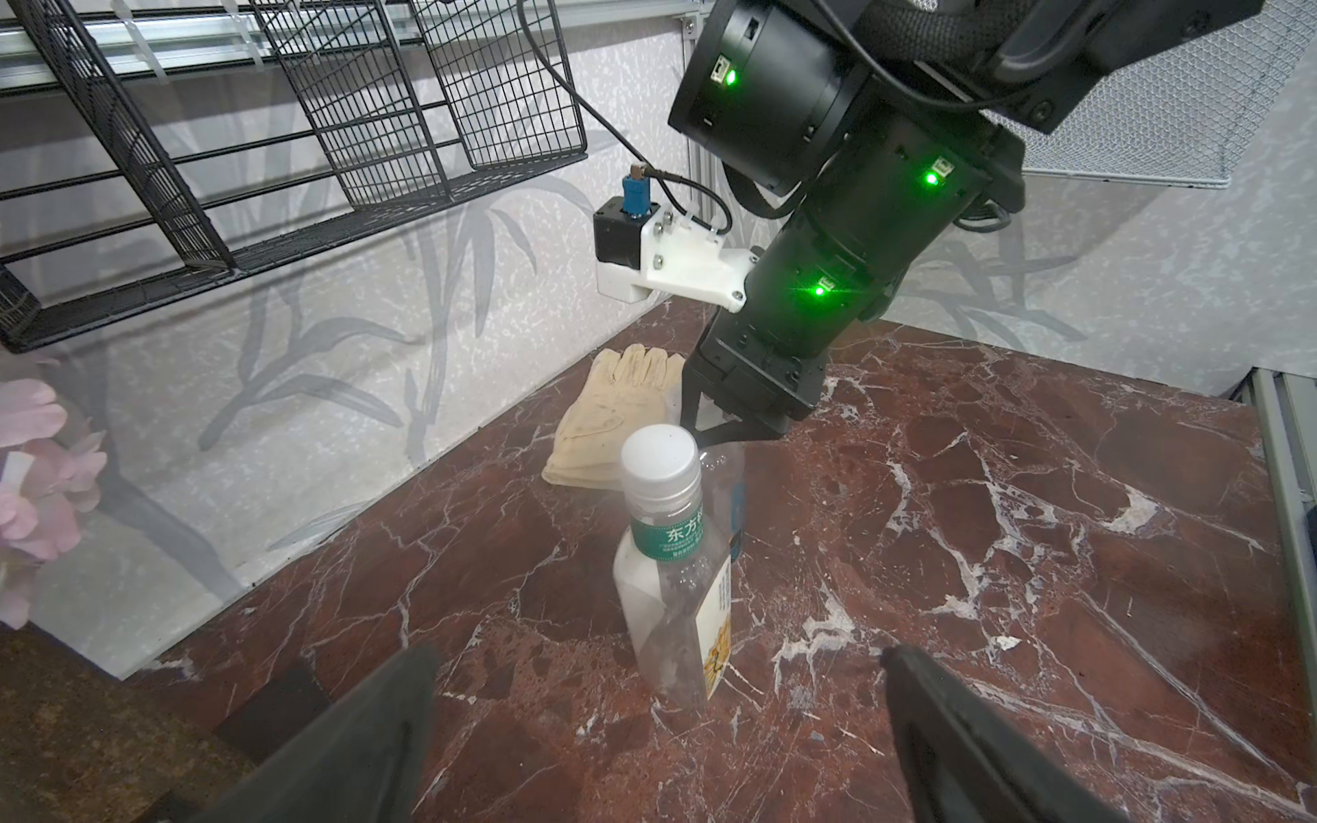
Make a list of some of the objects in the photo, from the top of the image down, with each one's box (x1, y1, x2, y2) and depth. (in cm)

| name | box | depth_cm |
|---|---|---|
| beige glove | [542, 344, 685, 488] | 60.1 |
| clear plastic bottle | [613, 425, 731, 709] | 24.6 |

